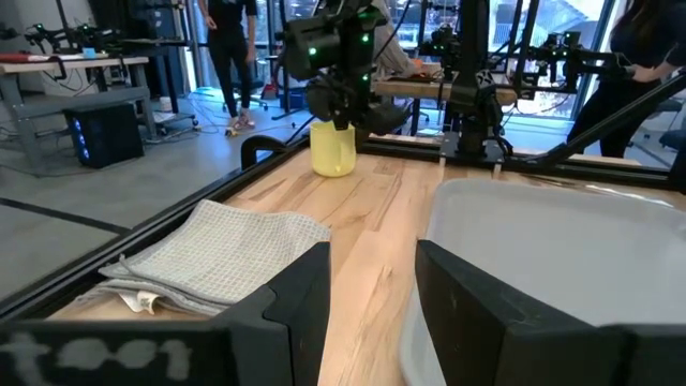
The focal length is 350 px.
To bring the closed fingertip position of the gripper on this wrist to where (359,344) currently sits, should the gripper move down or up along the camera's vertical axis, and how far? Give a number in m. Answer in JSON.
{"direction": "down", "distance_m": 0.108}

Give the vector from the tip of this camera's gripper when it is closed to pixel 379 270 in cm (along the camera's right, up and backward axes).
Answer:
(2.9, -6.4, -28.3)

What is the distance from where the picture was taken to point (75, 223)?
2.236 metres

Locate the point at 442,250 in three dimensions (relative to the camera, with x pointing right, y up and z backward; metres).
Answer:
(0.027, -0.015, -0.097)

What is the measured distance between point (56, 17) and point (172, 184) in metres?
2.623

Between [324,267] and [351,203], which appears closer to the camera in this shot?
[324,267]

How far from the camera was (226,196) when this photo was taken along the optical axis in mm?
553

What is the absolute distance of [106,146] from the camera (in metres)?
3.237

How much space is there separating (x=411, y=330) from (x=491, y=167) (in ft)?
1.679

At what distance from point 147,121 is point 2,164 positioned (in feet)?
4.191

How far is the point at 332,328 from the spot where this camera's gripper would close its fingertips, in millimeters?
227

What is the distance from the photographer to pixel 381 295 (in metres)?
0.354

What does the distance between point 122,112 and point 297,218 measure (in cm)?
364.0

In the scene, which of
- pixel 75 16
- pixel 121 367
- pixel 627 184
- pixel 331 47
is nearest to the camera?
pixel 121 367

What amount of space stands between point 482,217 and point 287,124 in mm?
4479

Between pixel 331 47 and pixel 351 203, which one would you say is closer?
pixel 331 47

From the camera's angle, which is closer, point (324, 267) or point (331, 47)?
point (324, 267)

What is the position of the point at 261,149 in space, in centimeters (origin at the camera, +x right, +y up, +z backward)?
(-17.7, 9.9, -72.6)

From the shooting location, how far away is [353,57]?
19.46 inches

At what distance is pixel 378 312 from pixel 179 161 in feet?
11.631

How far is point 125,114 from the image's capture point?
3.326m

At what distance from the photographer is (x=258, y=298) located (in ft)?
0.226

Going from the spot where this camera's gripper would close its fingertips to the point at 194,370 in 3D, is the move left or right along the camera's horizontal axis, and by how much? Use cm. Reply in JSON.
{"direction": "left", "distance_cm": 2.6}

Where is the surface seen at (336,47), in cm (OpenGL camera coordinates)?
(-1.3, 20.2, -47.0)

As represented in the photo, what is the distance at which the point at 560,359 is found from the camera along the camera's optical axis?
0.046 m

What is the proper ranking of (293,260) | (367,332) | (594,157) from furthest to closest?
1. (594,157)
2. (293,260)
3. (367,332)

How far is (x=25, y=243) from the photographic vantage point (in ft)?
6.548
